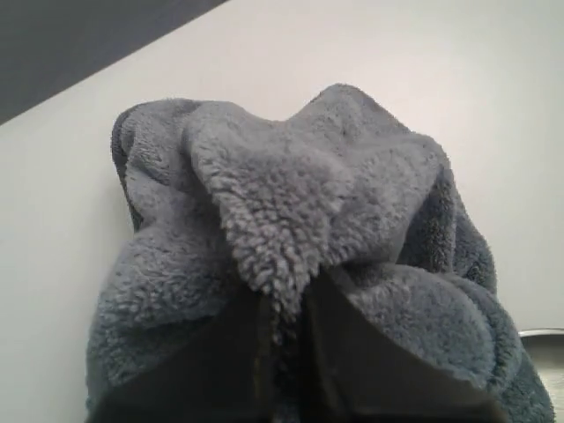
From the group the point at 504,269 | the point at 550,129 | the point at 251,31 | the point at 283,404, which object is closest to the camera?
the point at 283,404

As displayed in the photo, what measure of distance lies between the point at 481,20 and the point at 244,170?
1.205 ft

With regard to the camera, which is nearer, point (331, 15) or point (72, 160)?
point (72, 160)

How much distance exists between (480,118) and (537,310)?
0.153 meters

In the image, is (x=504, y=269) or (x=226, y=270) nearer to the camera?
(x=226, y=270)

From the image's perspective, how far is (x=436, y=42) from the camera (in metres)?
0.388

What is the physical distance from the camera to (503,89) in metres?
0.368

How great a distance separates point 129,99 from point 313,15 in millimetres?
184

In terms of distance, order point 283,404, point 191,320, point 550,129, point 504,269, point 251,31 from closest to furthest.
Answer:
point 283,404 → point 191,320 → point 504,269 → point 550,129 → point 251,31

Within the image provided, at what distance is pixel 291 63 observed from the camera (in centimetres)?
38.7

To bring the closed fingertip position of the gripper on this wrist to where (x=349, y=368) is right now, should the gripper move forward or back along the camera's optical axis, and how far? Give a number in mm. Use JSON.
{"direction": "back", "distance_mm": 54}

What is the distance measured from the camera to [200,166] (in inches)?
4.78

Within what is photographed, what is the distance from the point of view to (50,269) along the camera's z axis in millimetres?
327

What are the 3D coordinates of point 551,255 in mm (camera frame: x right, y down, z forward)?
(194, 46, 315)

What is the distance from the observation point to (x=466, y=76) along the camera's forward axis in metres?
0.374

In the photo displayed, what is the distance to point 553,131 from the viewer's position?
35.1 cm

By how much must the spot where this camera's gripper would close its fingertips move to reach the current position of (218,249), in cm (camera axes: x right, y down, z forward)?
(-2.0, -1.5, 0.9)

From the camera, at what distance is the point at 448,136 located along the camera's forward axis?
13.91 inches

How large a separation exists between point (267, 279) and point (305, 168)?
0.107 feet

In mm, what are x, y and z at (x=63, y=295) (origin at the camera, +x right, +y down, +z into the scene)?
(-158, 76, 319)

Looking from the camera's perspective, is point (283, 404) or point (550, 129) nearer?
point (283, 404)

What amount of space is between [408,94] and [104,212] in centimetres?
26.7

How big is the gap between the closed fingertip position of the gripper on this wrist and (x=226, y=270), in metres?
0.020

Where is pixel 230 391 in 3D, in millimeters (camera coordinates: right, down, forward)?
(-7, 29, 63)

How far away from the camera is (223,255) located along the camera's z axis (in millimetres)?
128

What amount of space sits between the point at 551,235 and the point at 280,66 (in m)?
0.253

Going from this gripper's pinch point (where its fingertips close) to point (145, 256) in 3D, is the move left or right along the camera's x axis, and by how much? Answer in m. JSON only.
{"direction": "left", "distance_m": 0.042}
